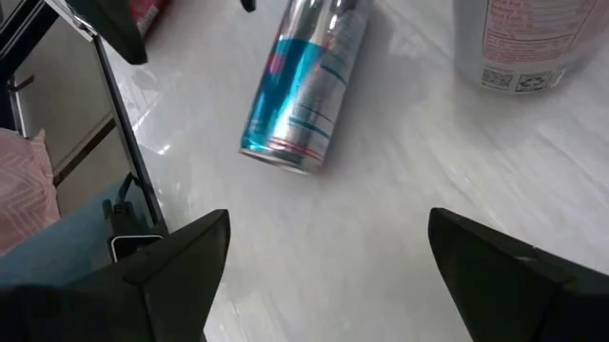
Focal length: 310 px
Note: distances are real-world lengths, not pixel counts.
| the spot at pixel column 496, row 207 distance from the spot at pixel column 189, row 170 | 21.8 centimeters |
| the spot at pixel column 172, row 292 camera depth | 6.5 centimeters |
| farther one between the spot at pixel column 496, row 207 and the spot at pixel column 189, row 170 | the spot at pixel column 189, row 170 |
| straight-line distance the spot at pixel column 148, row 228 to the spot at pixel column 230, row 82 | 13.8 centimeters |
| the spot at pixel column 411, row 73 distance from lens | 18.9 centimeters |
